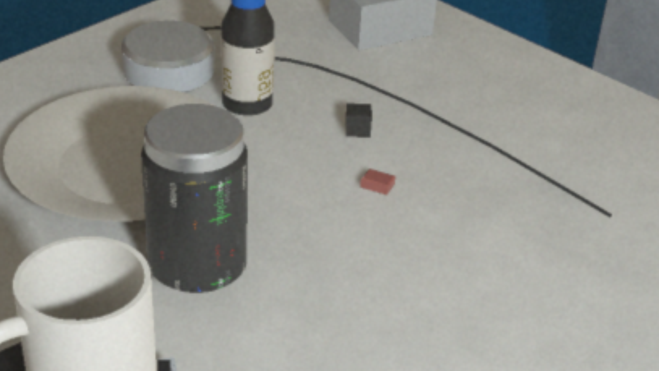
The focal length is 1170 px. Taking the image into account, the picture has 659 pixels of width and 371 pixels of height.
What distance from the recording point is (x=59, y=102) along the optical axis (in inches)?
40.04

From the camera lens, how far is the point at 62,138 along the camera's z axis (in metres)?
0.99

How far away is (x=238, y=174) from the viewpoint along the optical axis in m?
0.81

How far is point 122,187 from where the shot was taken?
94.7 centimetres

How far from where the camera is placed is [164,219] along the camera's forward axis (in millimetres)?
811

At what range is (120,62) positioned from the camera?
3.657 ft

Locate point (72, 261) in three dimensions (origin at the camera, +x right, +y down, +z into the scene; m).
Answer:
(-0.136, 0.040, 0.614)

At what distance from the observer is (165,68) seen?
1.05 m

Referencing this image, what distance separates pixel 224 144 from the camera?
0.79 metres
